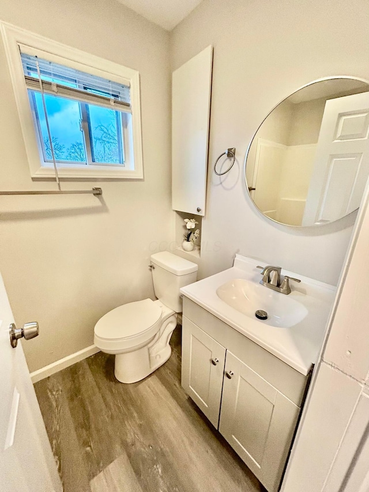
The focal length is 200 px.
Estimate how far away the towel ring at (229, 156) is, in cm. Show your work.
Endpoints: (235, 148), (213, 172)
Physical size ≈ 19.7 cm
Size in the image = √((235 - 213)² + (172 - 148)²) = 33 px
Distance from the camera = focal length × physical size / size in the image = 200 × 19.7 / 33 = 119.4 cm
